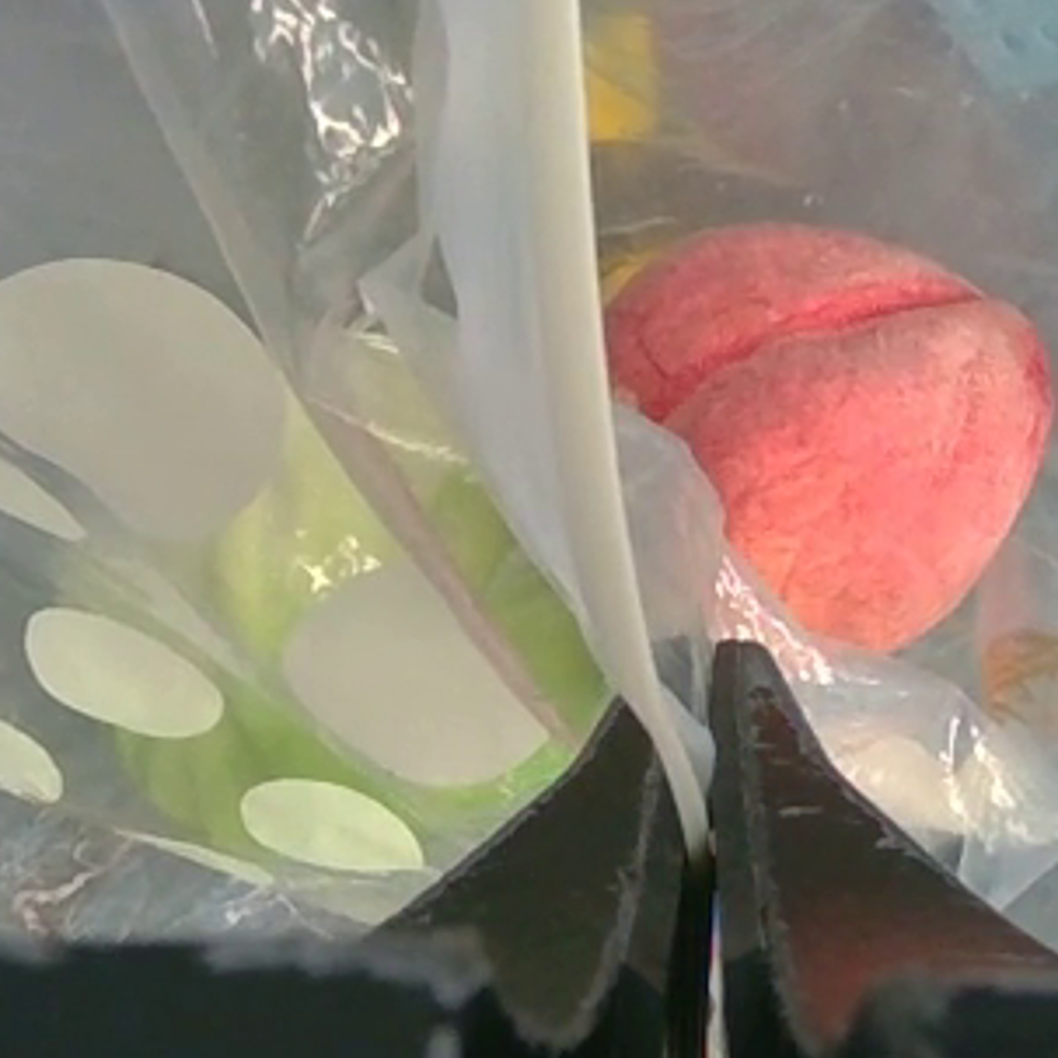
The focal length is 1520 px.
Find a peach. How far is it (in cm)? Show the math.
Position in the image: (839, 378)
Endpoints: (731, 229), (981, 574)
Span in the image = √((981 − 731)² + (574 − 229)²) = 426 px
True span ≈ 6.4 cm
Depth = focal length × true span / span in the image = 1520 × 6.4 / 426 = 22.8 cm
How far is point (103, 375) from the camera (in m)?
0.265
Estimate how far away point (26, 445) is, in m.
0.263
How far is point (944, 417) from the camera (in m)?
0.215
